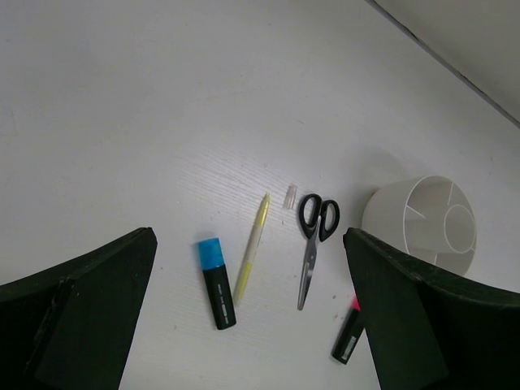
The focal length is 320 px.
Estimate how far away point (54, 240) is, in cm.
31.4
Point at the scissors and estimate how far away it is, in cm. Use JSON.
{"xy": [314, 229], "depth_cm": 43.9}
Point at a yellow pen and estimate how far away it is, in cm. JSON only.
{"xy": [257, 231], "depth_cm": 40.5}
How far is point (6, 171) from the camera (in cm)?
30.4
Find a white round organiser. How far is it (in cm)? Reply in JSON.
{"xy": [421, 215], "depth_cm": 40.6}
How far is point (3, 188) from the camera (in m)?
0.30
